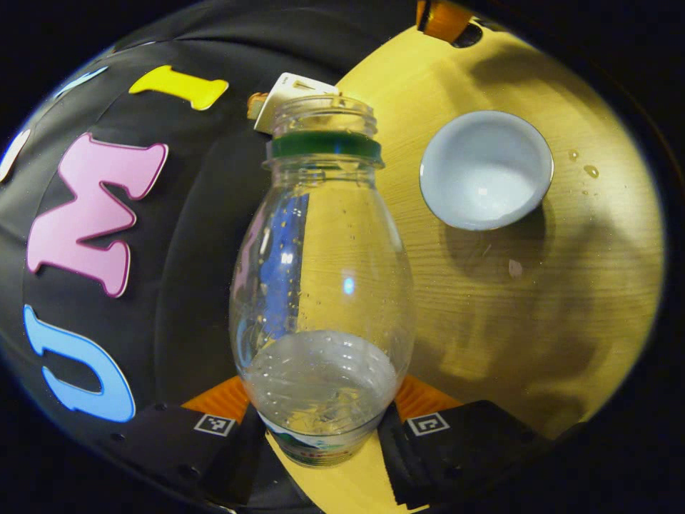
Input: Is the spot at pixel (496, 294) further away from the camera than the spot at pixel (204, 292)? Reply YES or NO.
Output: NO
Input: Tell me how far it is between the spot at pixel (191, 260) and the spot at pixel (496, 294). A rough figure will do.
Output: 461 mm
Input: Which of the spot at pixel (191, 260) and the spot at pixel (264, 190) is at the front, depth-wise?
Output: the spot at pixel (191, 260)
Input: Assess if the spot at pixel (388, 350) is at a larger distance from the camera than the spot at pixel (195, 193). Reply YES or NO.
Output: NO
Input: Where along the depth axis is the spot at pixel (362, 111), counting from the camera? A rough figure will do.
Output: 63 mm from the camera.
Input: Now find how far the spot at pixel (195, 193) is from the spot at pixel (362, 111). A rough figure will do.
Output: 443 mm or so.
